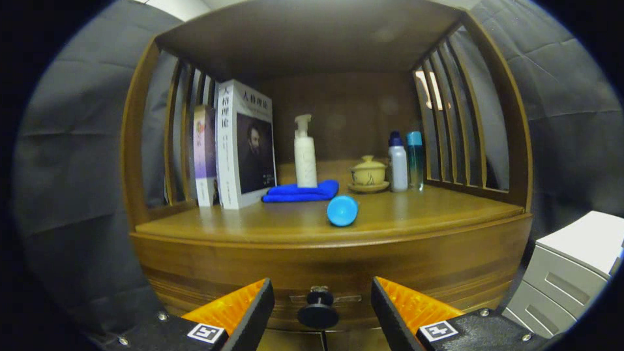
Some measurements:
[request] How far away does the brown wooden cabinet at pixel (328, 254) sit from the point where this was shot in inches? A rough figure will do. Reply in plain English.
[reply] Depth: 7 inches.
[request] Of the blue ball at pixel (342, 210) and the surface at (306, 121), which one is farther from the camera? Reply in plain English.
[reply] The surface at (306, 121) is more distant.
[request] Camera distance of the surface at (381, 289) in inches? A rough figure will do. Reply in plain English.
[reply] About 5 inches from the camera.
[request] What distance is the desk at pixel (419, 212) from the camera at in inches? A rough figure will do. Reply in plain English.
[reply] It's roughly 9 inches from the lens.
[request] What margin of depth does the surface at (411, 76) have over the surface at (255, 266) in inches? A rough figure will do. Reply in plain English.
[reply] Approximately 12 inches.
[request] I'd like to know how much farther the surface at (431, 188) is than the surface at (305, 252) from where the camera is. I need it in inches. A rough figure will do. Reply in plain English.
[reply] Something like 9 inches.
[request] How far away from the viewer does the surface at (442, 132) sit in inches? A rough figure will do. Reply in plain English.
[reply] Approximately 16 inches.
